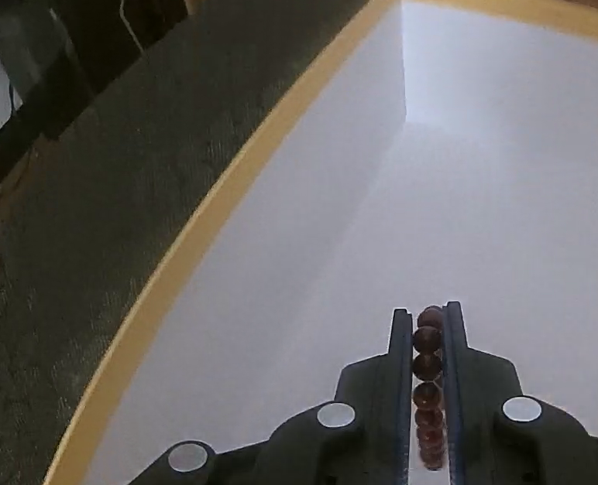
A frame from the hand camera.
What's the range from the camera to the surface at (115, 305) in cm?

The camera is 27.3 cm from the surface at (115, 305).

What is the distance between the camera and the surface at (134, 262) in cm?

28.7 cm from the camera.

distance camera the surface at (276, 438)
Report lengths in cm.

Its depth is about 7.8 cm.

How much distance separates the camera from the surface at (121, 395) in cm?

It's 14.0 cm away.

